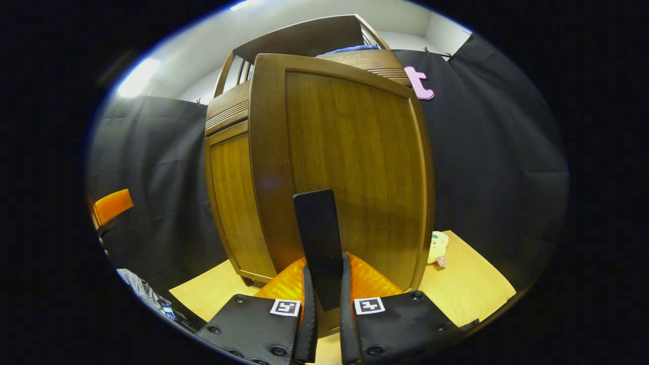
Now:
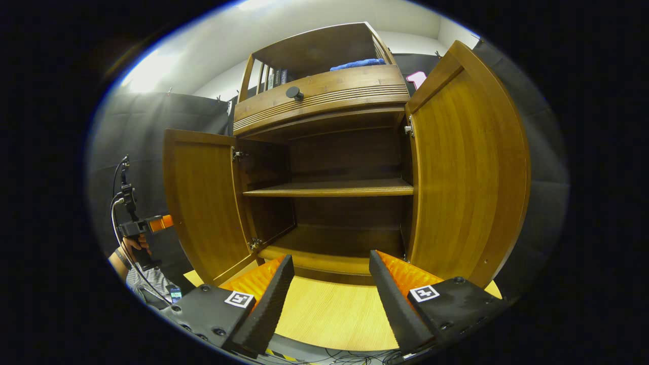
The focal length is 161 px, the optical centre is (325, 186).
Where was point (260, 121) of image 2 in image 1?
[233, 116]
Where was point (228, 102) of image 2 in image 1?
[208, 105]
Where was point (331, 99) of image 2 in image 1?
hidden
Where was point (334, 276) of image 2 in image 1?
hidden
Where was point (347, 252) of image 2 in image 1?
hidden
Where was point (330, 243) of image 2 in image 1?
hidden
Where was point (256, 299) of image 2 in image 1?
on the gripper
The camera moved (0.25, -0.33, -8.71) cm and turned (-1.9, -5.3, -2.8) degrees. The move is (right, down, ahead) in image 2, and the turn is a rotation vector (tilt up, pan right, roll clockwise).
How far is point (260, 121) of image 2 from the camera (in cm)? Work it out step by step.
In image 1: (233, 116)
Lens distortion: too large to triangulate
Depth ≈ 44.0 cm
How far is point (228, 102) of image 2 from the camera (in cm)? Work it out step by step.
In image 1: (208, 105)
Lens distortion: too large to triangulate
Depth ≈ 113.5 cm
